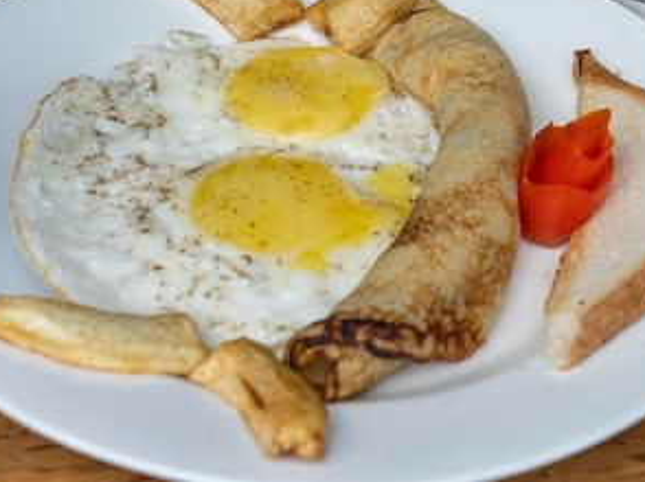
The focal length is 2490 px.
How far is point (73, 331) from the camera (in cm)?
68.6
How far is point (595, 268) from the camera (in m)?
0.725
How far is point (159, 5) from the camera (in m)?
0.828
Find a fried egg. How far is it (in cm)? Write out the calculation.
Location: (222, 182)
Endpoints: (12, 209), (433, 156)
Span in the image = √((433 − 12)² + (209 − 156)²) = 424 px
Physical span ≈ 12.9 cm
Distance from the camera = focal length × physical span ÷ span in the image = 2490 × 12.9 ÷ 424 = 75.8 cm
